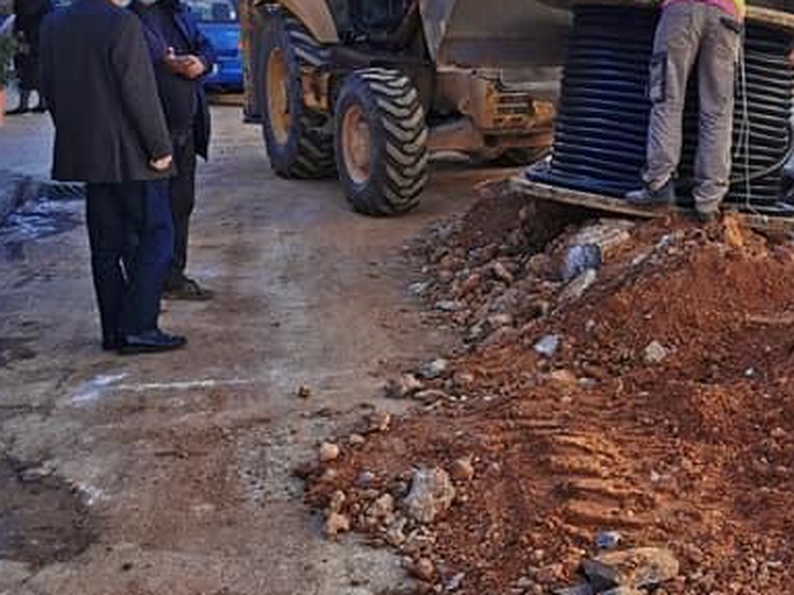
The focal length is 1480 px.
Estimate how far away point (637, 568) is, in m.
4.13
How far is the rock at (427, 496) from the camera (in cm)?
475.0
